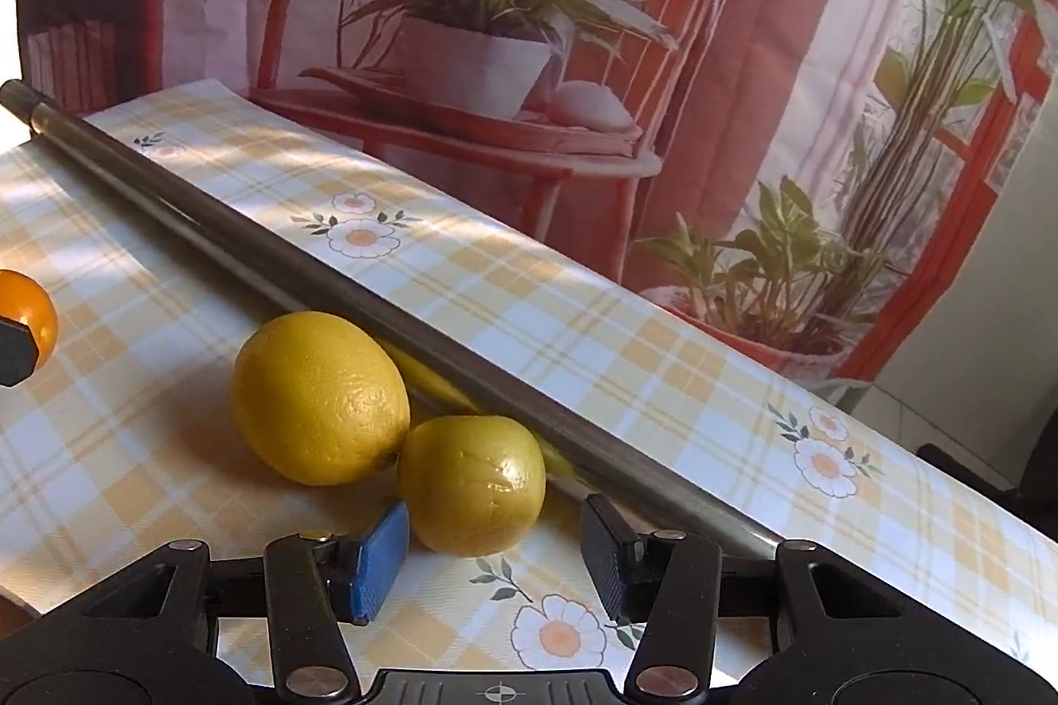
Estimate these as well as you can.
- If the yellow fruit at pixel (x=319, y=403) were spun around to face directly toward the small orange at pixel (x=1, y=291), which side of the picture would it be facing, left or right?
- left
- Once the picture is rotated 180 degrees, which would have the larger top-origin y pixel value, the small orange at pixel (x=1, y=291) or the yellow fruit at pixel (x=319, y=403)?
- the small orange
- To slide the small orange at pixel (x=1, y=291) until it touches the yellow fruit at pixel (x=319, y=403), which way, right or left, must the small orange at pixel (x=1, y=291) be pushed as seen in the image?
- right
- If a horizontal line swept up the image from its bottom edge, which would it touch first, the yellow fruit at pixel (x=319, y=403) or the small orange at pixel (x=1, y=291)?
- the yellow fruit
